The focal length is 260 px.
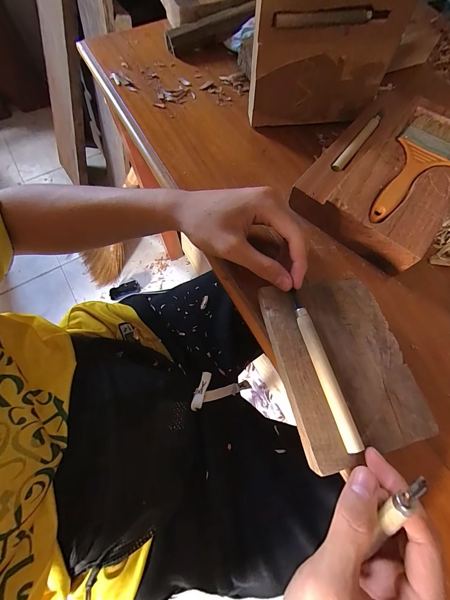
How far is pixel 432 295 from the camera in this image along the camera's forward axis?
0.903 feet

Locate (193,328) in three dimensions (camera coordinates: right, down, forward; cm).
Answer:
(-4.5, 3.9, 39.8)

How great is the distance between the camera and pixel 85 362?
0.31m

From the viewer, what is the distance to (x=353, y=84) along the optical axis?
301 millimetres

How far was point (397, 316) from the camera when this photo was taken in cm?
27.0

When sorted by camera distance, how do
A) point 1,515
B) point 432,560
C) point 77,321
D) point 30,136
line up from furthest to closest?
point 30,136, point 77,321, point 1,515, point 432,560

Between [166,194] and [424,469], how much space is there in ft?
1.08

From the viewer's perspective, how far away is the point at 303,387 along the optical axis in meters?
0.21

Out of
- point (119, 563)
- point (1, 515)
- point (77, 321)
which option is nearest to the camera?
point (1, 515)

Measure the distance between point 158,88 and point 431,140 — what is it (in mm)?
378

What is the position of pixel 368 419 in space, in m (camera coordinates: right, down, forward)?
(0.109, 0.089, 0.203)

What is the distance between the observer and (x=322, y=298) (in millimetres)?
233

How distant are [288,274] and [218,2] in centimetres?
48.6

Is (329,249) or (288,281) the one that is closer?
(288,281)

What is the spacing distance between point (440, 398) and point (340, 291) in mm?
134

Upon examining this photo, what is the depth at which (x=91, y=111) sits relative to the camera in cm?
103.8

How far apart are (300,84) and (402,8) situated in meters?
0.11

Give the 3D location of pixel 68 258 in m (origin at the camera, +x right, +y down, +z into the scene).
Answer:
(-0.615, -0.172, 1.048)

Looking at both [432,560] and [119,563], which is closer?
[432,560]

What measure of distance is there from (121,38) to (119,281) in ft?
2.44

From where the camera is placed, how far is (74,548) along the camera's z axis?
11.04 inches

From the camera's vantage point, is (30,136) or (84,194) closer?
(84,194)

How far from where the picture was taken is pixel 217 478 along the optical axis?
33.3cm
